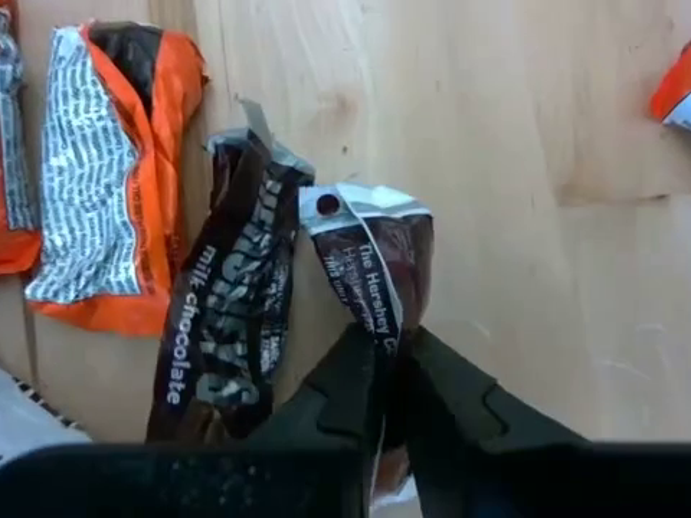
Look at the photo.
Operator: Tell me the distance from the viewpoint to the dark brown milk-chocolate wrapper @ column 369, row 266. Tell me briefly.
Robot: Depth: 4 in.
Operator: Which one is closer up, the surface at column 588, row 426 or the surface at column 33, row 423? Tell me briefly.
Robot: It looks like the surface at column 33, row 423 is nearer.
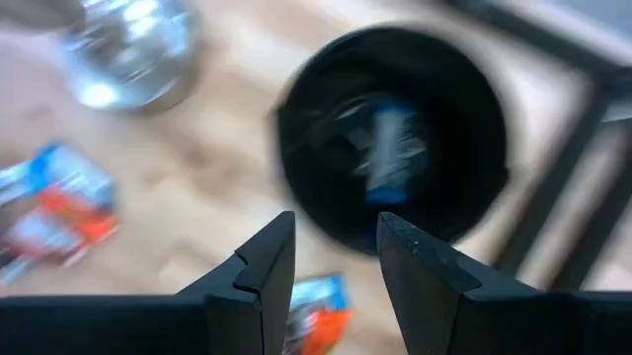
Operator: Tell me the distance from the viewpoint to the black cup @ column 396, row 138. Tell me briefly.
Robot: Depth: 11 in.
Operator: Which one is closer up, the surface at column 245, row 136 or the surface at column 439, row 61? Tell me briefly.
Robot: It looks like the surface at column 439, row 61 is nearer.
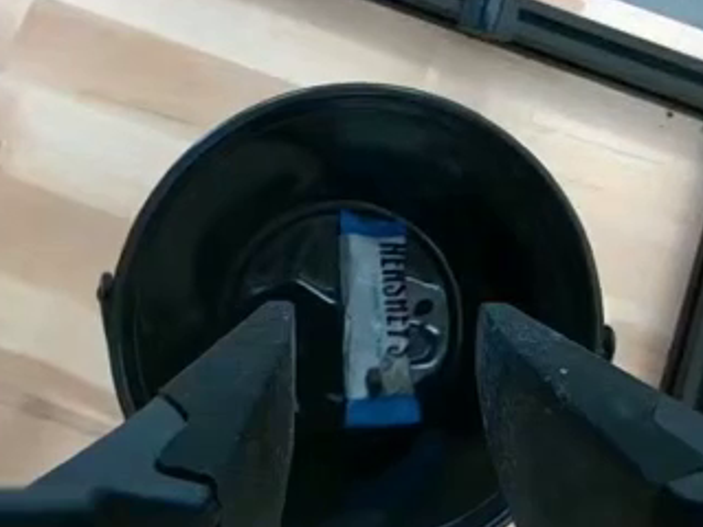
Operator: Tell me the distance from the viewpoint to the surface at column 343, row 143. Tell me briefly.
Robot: Depth: 10 in.
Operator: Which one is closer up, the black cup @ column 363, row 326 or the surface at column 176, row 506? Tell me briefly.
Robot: It looks like the surface at column 176, row 506 is nearer.
